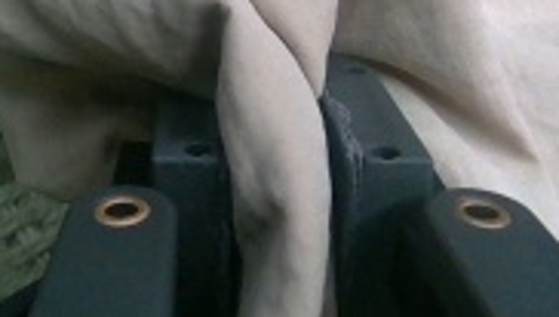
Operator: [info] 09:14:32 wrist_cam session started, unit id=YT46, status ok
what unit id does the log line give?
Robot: YT46
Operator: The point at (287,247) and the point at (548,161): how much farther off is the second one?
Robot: 42 mm
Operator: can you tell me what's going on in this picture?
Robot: a dark gripper has a fold of beige fabric pinched between its jaws. more of the beige fabric is draped across the background, and there's a patch of something greenish and rough at the left edge.
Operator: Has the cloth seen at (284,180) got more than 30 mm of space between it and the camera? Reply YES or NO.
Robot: YES
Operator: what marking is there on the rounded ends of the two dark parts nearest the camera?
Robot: each one has a round hole with a shiny copper-coloured ring around it.
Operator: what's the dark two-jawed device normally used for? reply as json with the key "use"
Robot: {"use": "gripping and holding objects"}
